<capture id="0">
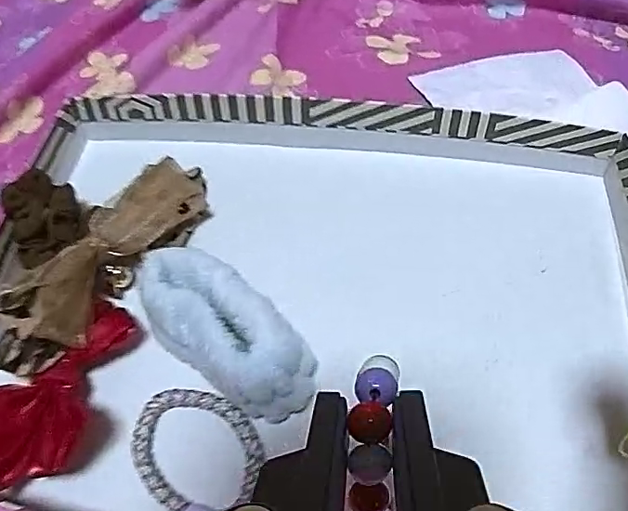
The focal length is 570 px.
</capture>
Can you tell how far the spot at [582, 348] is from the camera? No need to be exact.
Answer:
about 25 centimeters
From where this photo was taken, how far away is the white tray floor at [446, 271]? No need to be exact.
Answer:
about 28 centimeters
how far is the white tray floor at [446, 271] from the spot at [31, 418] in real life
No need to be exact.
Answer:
about 21 centimeters
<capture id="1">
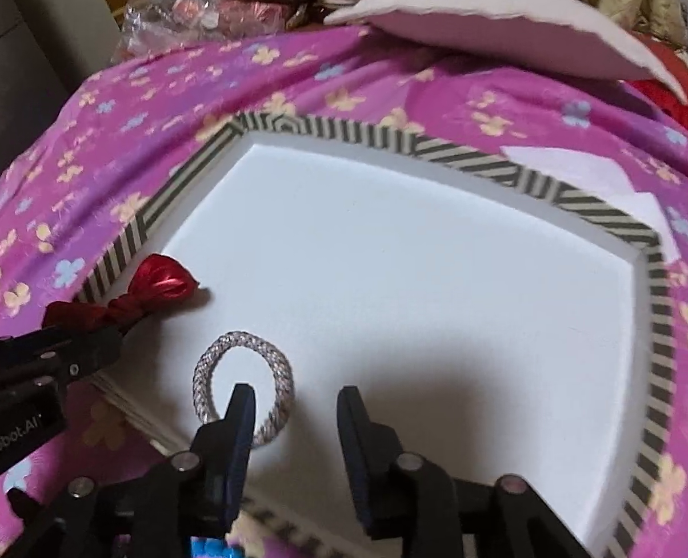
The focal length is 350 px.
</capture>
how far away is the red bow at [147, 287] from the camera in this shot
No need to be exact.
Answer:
about 18 centimeters
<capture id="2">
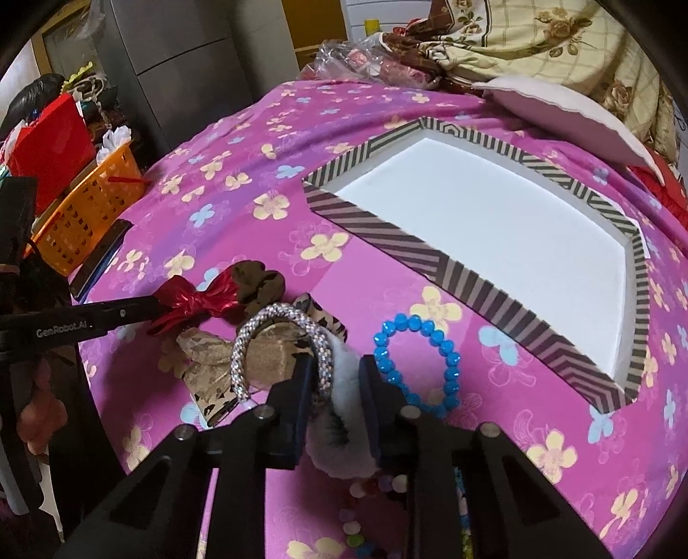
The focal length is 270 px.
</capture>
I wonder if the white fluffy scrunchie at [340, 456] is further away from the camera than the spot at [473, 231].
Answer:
no
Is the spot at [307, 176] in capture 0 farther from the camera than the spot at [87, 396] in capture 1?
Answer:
yes
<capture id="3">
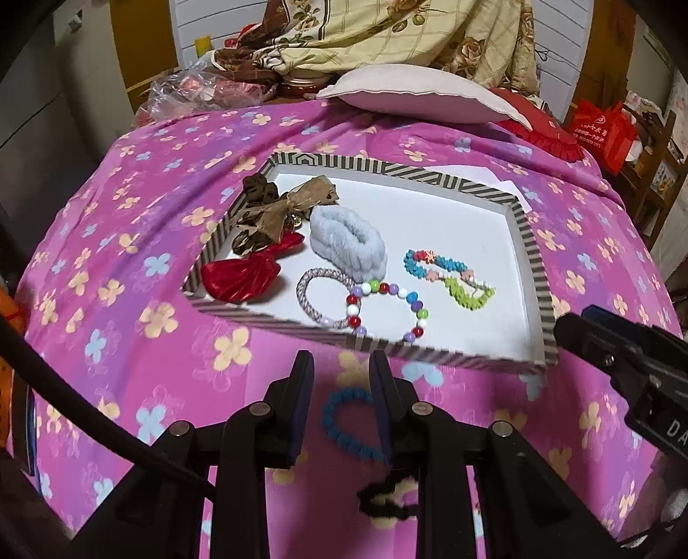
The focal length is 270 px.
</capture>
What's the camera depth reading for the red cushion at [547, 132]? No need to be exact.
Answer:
about 46 centimeters
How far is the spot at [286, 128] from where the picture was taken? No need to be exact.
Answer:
about 42 centimeters
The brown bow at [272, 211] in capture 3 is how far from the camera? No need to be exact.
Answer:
about 24 centimeters
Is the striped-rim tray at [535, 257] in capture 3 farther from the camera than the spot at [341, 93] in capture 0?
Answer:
no
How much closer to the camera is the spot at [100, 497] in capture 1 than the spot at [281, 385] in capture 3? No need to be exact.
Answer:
4 centimeters
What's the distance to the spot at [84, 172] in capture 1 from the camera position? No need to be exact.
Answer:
about 33 centimeters
